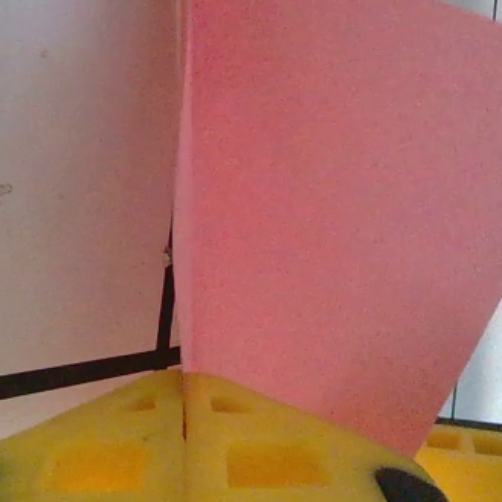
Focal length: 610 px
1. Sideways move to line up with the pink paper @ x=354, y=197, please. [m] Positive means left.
-0.040
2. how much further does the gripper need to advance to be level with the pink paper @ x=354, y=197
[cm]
5.1
